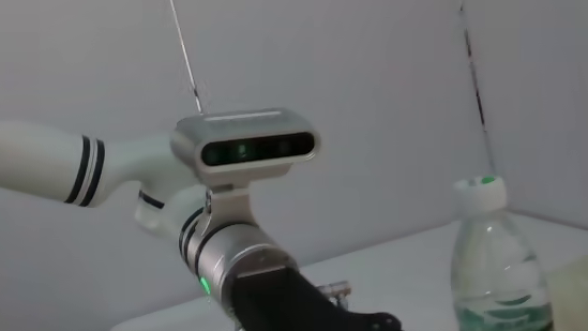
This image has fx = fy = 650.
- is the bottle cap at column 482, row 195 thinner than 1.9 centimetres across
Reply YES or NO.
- NO
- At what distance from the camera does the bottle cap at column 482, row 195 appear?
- The bottle cap at column 482, row 195 sits about 40.3 centimetres away.
